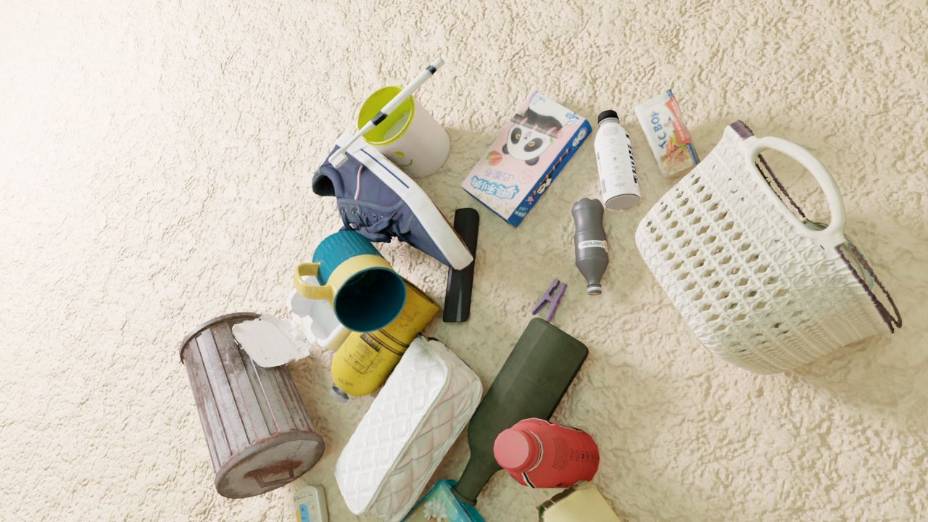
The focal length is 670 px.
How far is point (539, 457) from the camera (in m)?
0.60
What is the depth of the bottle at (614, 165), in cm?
76.2
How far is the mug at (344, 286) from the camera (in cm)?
75.8
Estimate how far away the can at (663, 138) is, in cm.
71.8
